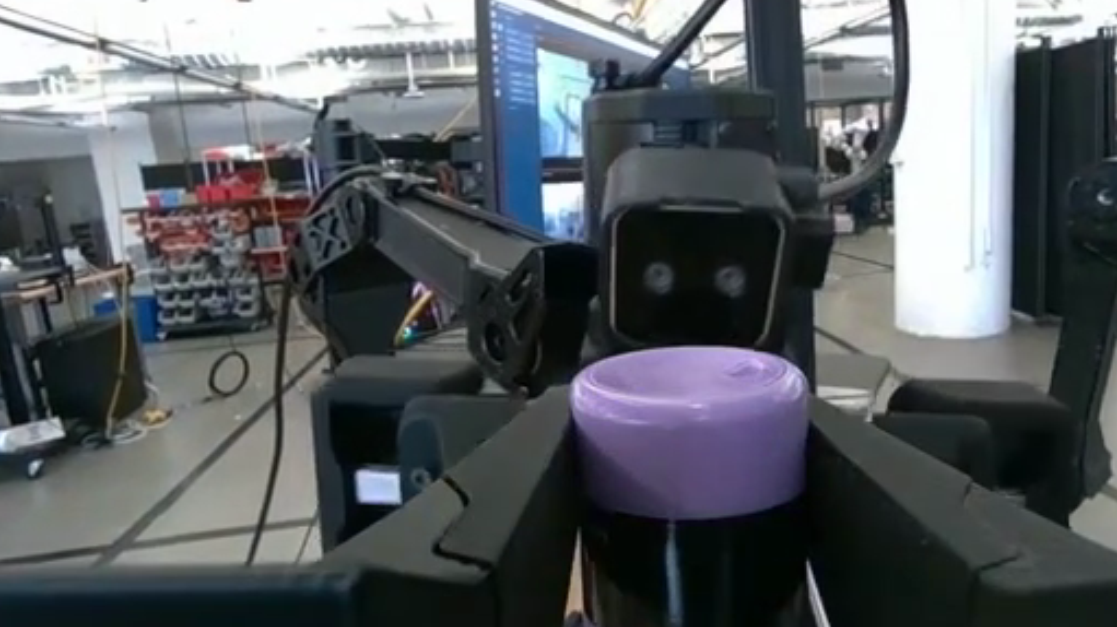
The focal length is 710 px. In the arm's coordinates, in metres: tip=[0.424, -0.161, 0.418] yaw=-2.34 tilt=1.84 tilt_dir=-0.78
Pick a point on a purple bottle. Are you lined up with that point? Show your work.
Purple bottle: pixel (694, 488)
Where the gripper would land if lowered vertically: (686, 420)
Gap right in the image ~ -0.002 m
Gap up in the image ~ -0.023 m
Image right, in the arm's axes = (cos(yaw), sin(yaw)) = (cos(-2.34), sin(-2.34)) = (-0.696, -0.718)
Image up, in the arm's axes = (-sin(yaw), cos(yaw)) = (0.718, -0.696)
Move = gap right * image right + gap up * image up = -0.002 * (-0.696, -0.718) + (-0.023) * (0.718, -0.696) = (-0.015, 0.017) m
Target = tip + move = (0.424, -0.161) + (-0.015, 0.017) = (0.409, -0.144) m
Distance to move = sqrt((-0.015)**2 + 0.017**2) = 0.023 m
Lined up (within 0.02 m)? 0.023 >= 0.02, so no
